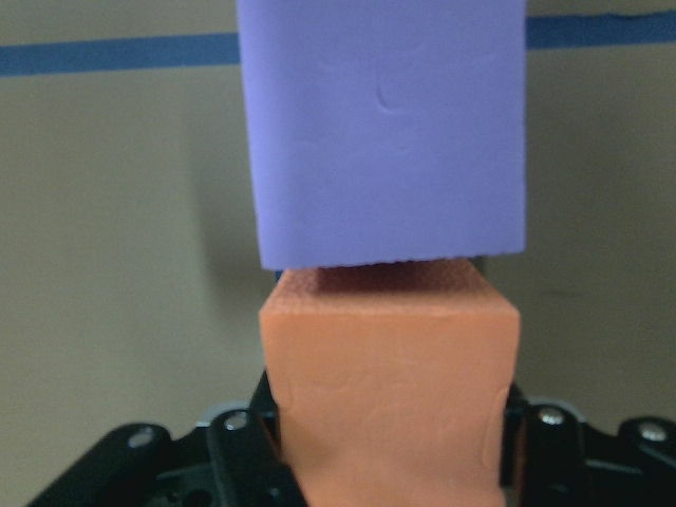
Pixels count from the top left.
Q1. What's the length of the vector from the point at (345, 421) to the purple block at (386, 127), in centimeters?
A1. 6.9 centimeters

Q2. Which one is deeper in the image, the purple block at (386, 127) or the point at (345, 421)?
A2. The point at (345, 421)

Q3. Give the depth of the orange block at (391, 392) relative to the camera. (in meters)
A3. 0.114 meters

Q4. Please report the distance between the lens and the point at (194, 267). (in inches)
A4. 6.9 inches

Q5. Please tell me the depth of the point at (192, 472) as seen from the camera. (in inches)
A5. 4.1 inches

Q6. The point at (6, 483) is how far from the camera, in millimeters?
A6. 187 millimeters

